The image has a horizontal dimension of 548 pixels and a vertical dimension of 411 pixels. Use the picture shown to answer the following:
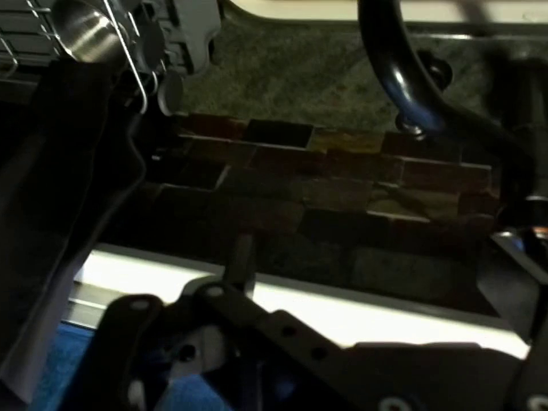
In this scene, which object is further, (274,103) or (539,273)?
(274,103)

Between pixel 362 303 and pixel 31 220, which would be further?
pixel 31 220

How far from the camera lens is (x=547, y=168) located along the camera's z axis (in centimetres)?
33.9

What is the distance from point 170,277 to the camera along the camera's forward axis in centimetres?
46.8

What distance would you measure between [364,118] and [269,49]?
0.501 feet

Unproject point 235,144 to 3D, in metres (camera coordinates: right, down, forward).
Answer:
(-0.054, -0.087, 0.596)

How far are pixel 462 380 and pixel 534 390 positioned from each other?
0.051 feet

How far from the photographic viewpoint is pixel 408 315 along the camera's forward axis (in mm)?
381

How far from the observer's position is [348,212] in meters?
0.48

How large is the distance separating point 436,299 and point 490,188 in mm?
164

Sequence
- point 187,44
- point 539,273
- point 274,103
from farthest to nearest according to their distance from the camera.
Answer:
point 274,103
point 187,44
point 539,273

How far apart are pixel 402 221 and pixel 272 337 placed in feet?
1.31

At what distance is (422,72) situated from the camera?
0.21 metres

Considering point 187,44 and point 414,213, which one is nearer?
point 414,213

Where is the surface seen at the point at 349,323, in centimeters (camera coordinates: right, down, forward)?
(7.4, 11.6, 40.7)

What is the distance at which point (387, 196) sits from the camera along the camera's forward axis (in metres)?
0.49

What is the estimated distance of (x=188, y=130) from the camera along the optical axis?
63.0 cm

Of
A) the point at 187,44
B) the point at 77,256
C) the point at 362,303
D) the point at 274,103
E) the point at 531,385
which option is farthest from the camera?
the point at 274,103

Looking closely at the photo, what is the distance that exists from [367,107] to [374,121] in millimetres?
25

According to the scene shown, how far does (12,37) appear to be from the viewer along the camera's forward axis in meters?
0.59

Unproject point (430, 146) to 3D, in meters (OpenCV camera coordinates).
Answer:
(0.201, -0.075, 0.532)

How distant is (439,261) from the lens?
42.3 cm

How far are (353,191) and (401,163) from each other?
76mm
